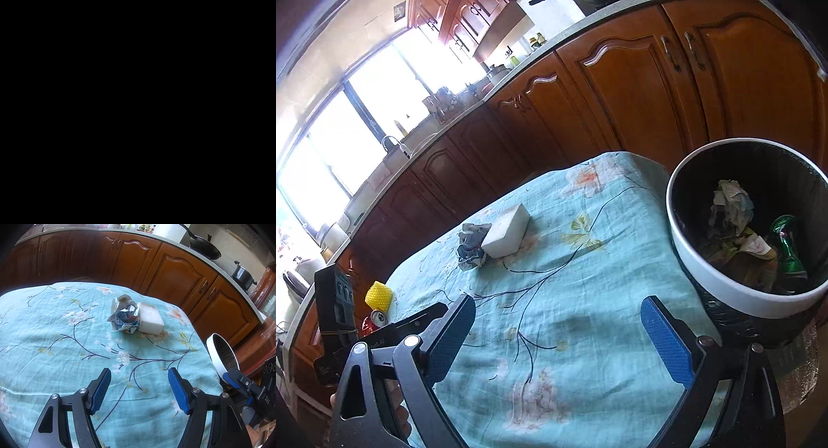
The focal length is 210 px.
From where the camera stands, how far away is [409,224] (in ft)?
4.091

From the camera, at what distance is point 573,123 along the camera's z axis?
84.0cm

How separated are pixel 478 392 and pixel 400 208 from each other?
1.475 m

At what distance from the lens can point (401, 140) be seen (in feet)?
4.332

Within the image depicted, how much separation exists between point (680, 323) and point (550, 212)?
8.83 inches

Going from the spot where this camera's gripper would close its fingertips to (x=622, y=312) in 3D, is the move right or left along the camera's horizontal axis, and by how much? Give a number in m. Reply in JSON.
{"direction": "right", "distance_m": 0.047}

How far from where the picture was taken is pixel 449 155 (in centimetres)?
125.3

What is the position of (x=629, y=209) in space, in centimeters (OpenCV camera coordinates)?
(7.4, -2.7, 20.4)

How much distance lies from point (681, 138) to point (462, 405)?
76.7cm

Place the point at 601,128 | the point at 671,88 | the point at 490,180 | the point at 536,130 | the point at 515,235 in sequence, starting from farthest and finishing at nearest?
the point at 490,180
the point at 536,130
the point at 601,128
the point at 671,88
the point at 515,235

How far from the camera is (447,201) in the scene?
1350mm

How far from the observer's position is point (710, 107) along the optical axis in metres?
0.363

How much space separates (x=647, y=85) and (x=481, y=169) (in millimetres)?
1249

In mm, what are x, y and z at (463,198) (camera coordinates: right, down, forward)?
(-663, -272, 1414)

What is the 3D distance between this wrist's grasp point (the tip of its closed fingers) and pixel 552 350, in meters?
0.058

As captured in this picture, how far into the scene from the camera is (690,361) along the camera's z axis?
0.188ft

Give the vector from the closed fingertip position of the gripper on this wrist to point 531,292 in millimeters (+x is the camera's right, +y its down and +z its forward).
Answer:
(-26, 20, 75)

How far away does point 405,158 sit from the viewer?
1.366 m

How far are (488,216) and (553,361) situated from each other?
30.0cm

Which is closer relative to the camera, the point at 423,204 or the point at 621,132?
the point at 621,132

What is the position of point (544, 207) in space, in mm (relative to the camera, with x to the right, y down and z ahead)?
(-16, -41, 300)

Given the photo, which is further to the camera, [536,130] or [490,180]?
[490,180]

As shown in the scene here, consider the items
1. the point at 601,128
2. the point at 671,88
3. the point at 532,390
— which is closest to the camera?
the point at 532,390

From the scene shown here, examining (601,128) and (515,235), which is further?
(601,128)

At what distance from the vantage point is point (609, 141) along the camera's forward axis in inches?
30.64

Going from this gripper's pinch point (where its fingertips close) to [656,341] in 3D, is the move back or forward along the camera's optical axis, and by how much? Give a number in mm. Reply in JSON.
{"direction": "back", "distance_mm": 41}

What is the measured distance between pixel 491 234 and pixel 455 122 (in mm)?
1349
